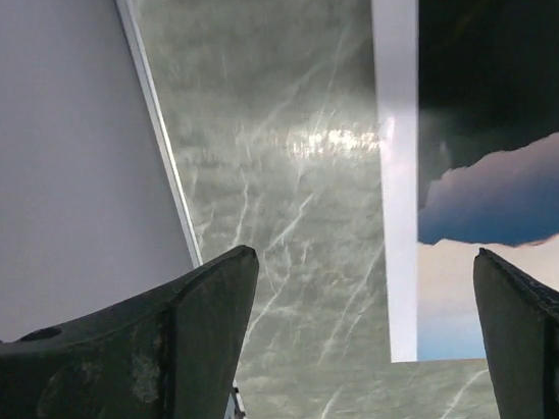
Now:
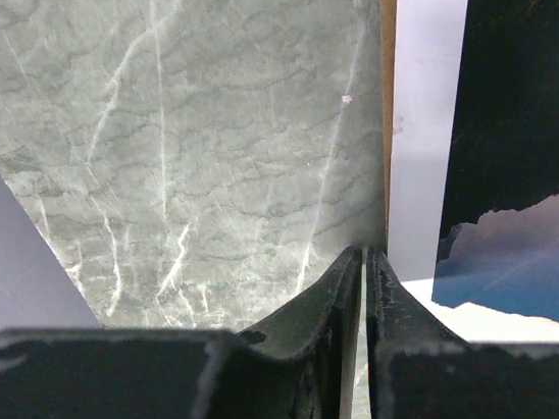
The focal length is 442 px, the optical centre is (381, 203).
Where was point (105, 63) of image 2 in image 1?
[291, 75]
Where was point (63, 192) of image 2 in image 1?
[219, 164]
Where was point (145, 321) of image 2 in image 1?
hidden
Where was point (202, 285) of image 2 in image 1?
[306, 243]
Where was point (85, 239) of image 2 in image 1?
[221, 202]
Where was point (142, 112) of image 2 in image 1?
[306, 111]
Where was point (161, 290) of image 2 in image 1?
[271, 246]
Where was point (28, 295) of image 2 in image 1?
[154, 247]
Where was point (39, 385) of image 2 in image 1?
on the gripper
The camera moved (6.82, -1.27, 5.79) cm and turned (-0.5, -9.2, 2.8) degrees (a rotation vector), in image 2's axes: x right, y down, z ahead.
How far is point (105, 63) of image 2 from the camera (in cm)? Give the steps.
Match in image 1: (291, 75)
Lens distortion: small
Corrected for the turn = (291, 75) rotated by (0.5, 9.2, -2.8) degrees = (357, 76)
Parallax in x = 357 - 105 = 252 px
Pixels from centre = 357 - 381 = -24 px
Depth = (focal length · move right - pixels from centre · move ahead) / parallax = (442 · 6.82 - (-24) · 5.79) / 252 = (3014.44 - (-138.96)) / 252 = 3153.4 / 252 = 12.5 cm
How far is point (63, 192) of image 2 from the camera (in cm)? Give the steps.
Match in image 1: (219, 164)
Lens distortion: small
Corrected for the turn = (219, 164) rotated by (0.5, 9.2, -2.8) degrees = (294, 168)
Parallax in x = 294 - 63 = 231 px
Pixels from centre = 294 - 381 = -87 px
Depth = (focal length · move right - pixels from centre · move ahead) / parallax = (442 · 6.82 - (-87) · 5.79) / 231 = (3014.44 - (-503.73)) / 231 = 3518.17 / 231 = 15.2 cm
